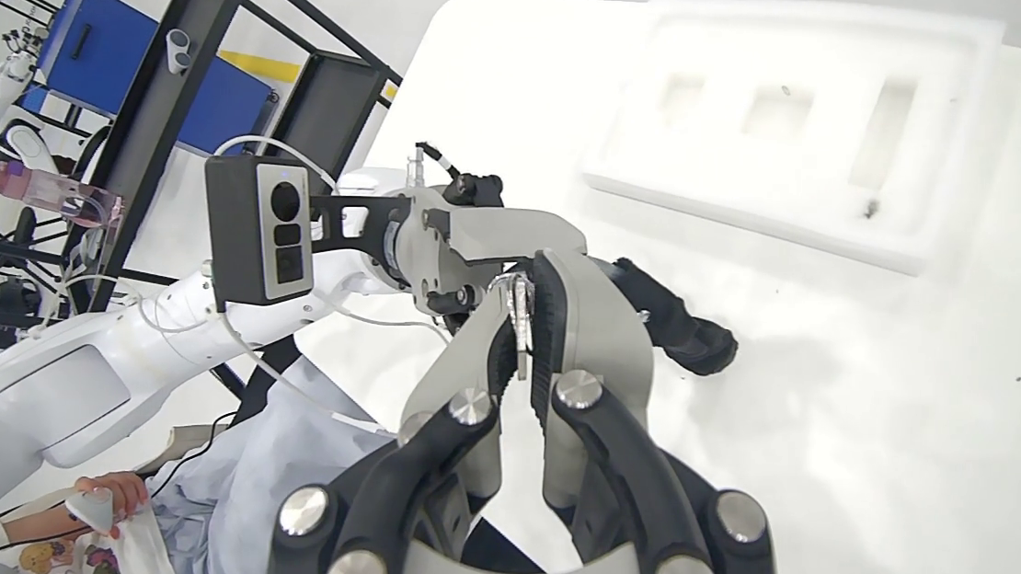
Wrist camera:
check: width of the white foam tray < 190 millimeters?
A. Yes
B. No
B
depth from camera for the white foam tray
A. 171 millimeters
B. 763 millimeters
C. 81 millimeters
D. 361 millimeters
D
